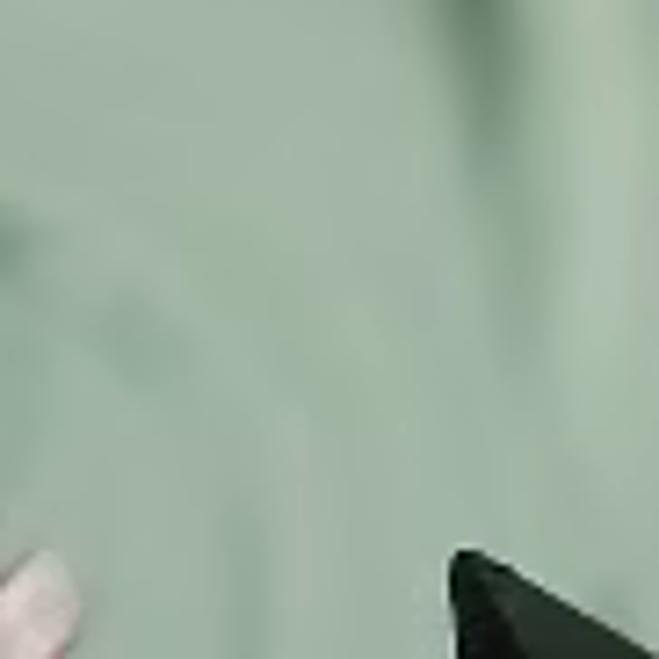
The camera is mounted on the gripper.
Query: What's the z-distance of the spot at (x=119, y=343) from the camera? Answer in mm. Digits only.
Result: 276
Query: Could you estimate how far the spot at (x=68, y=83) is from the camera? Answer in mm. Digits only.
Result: 264
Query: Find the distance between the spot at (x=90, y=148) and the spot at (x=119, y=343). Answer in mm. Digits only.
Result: 32
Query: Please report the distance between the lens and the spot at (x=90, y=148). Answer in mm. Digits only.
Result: 268
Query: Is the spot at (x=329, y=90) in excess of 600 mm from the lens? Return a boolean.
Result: False
